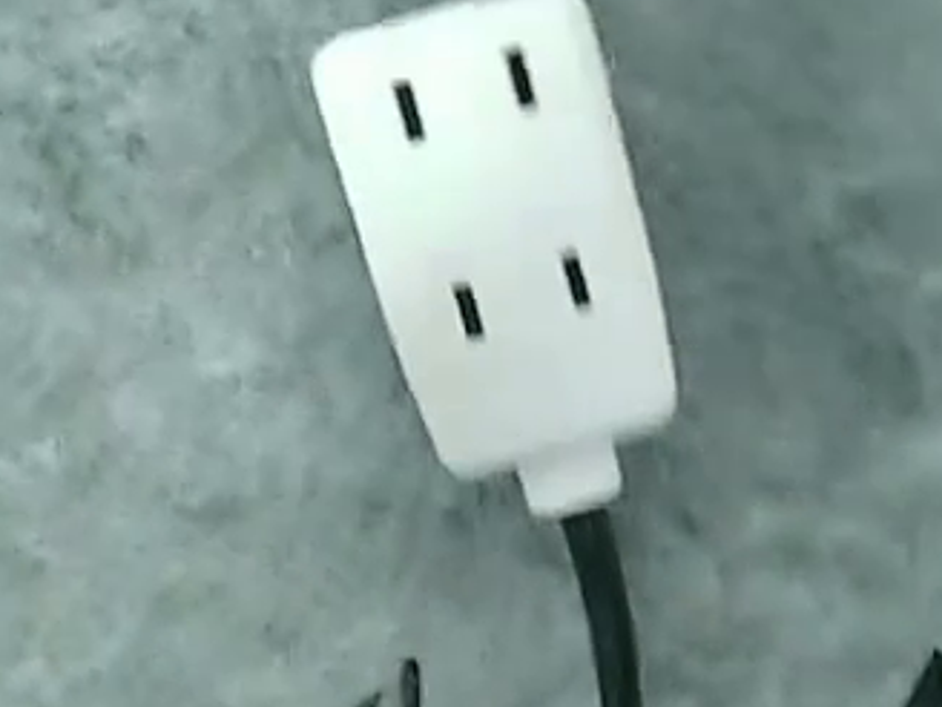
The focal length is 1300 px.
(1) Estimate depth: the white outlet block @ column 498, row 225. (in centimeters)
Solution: The range from the camera to the white outlet block @ column 498, row 225 is 12.4 cm.
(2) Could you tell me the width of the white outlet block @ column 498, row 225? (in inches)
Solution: A gripper closing on the white outlet block @ column 498, row 225 needs an opening of about 1.0 in.
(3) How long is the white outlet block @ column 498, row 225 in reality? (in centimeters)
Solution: The actual length of the white outlet block @ column 498, row 225 is close to 5.1 cm.
